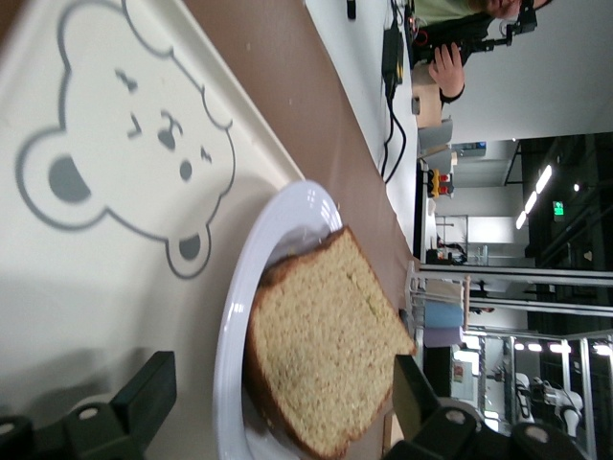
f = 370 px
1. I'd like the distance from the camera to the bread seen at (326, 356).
22.3 cm
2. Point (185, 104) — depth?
18.6 cm
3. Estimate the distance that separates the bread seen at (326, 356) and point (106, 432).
14.3 cm
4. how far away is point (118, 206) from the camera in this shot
14.9 cm
